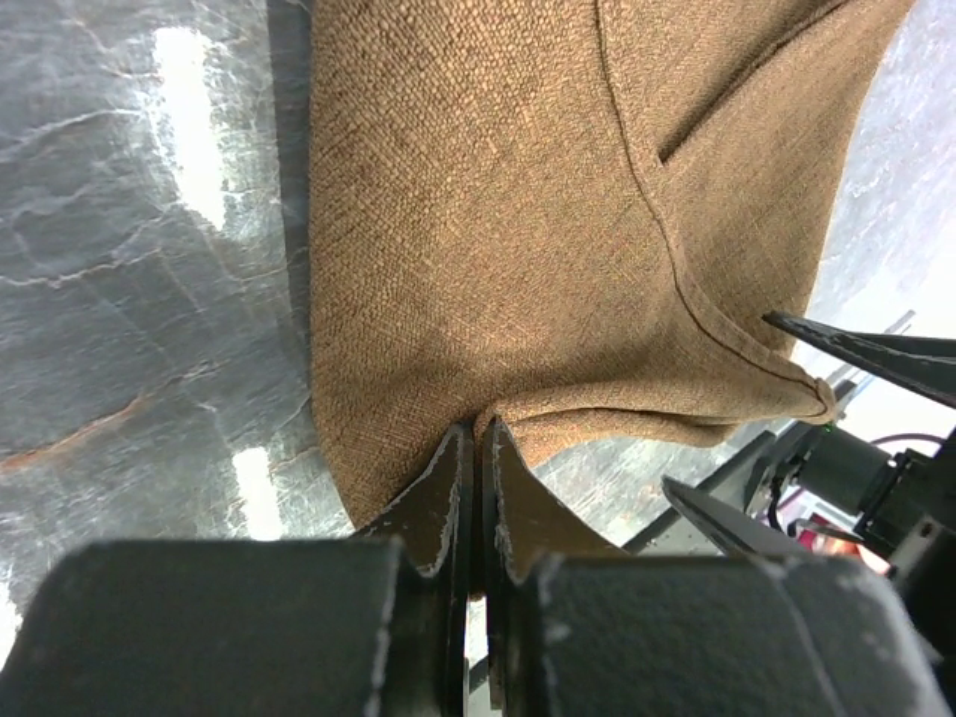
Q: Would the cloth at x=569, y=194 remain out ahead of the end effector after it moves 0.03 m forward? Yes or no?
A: yes
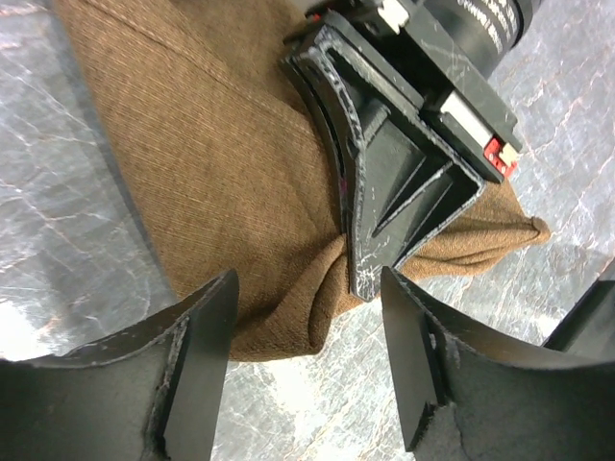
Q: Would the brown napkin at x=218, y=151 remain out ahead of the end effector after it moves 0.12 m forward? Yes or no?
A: no
